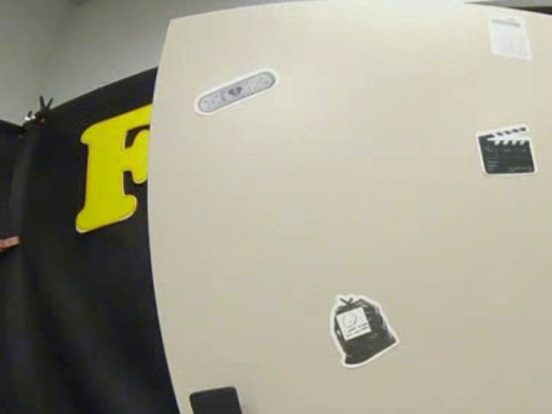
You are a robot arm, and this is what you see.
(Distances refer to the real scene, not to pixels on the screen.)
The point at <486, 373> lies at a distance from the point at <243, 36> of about 14.4 in.
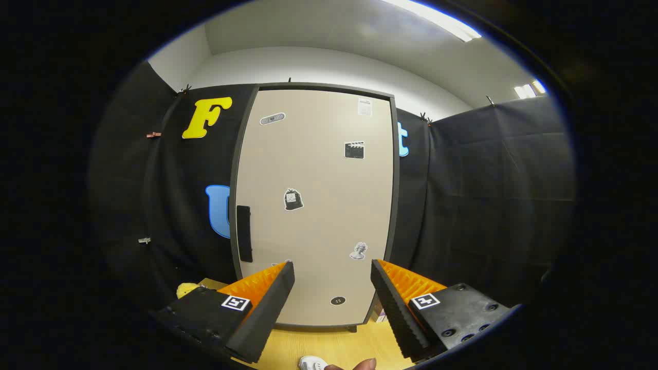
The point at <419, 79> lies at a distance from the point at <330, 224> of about 76.0 in.
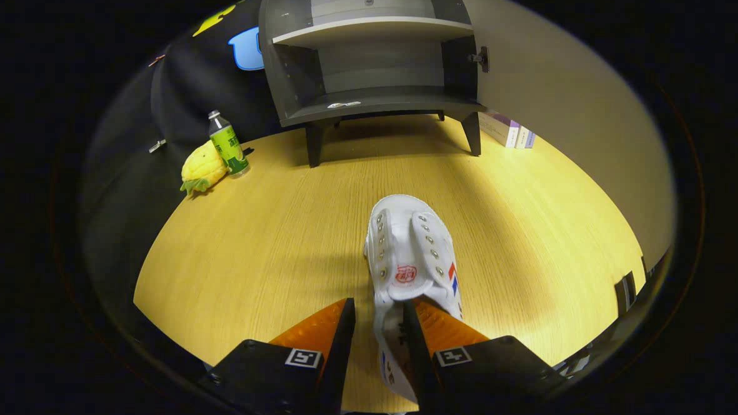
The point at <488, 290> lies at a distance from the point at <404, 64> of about 24.0 in.
